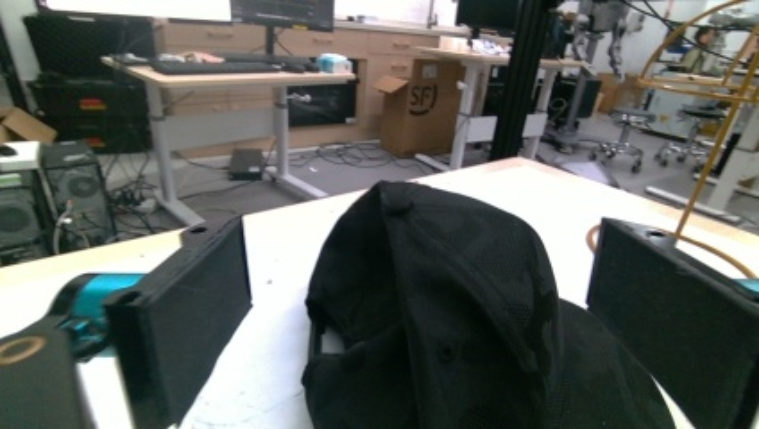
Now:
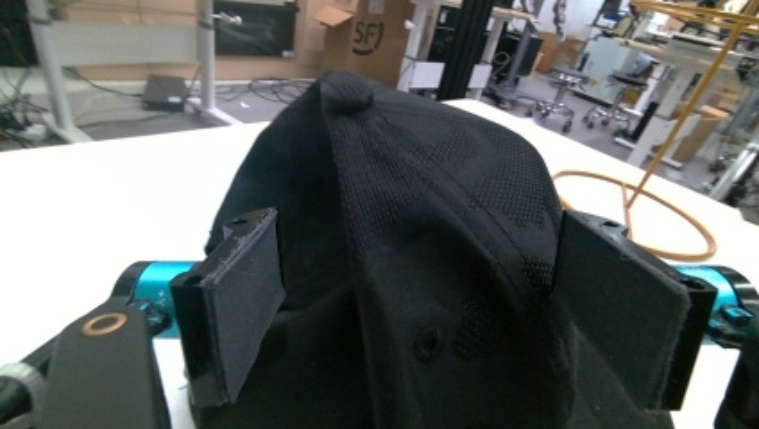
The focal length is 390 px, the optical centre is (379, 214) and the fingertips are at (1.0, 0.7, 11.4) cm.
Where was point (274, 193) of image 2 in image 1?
[351, 260]
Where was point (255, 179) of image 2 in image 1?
[336, 250]
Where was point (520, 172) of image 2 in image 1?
[509, 245]
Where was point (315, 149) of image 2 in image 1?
[378, 230]
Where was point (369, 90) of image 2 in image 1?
[410, 199]
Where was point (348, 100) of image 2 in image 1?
[396, 207]
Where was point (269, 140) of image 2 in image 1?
[346, 222]
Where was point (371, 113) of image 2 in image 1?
[412, 213]
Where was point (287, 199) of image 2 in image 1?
[359, 264]
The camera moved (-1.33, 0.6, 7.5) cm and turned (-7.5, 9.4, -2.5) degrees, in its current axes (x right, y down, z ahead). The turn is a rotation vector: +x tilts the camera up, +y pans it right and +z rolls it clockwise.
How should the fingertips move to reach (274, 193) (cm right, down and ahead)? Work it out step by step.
In image 1: (351, 260)
Lens distortion: small, but the shift is too small to rely on once the turn is undone
Depth ≈ 18.7 cm
Right of the camera = (x - centre x) · depth / focal length = (274 - 379) · 18.7 / 390 = -5.0 cm
Down from the camera = (y - centre y) · depth / focal length = (193 - 214) · 18.7 / 390 = -1.0 cm
From the fingertips = (right, down, depth) - fingertips = (-5.0, -1.0, 18.7) - (1.0, 0.7, 11.4) = (-6.0, -1.7, 7.3) cm
Between the fingers? no
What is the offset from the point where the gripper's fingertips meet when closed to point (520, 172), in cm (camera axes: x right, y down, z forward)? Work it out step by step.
In image 1: (509, 245)
Lens distortion: small
With the camera's turn undone = (509, 245) rotated by (7.5, -9.4, 2.5) degrees = (440, 198)
Disparity in x = 440 - 520 = -80 px
Pixels from centre = 440 - 379 = 61 px
Depth = (focal length · move right - pixels from centre · move ahead) / disparity = (390 · (-1.33) - 61 · 7.5) / (-80) = (-518.7 - 457.5) / (-80) = -976.2 / (-80) = 12.2 cm
Right of the camera = (x - centre x) · depth / focal length = (520 - 379) · 12.2 / 390 = 4.4 cm
Down from the camera = (y - centre y) · depth / focal length = (172 - 214) · 12.2 / 390 = -1.3 cm
From the fingertips = (right, down, depth) - fingertips = (4.4, -1.3, 12.2) - (1.0, 0.7, 11.4) = (3.4, -2.0, 0.8) cm
Between the fingers? maybe
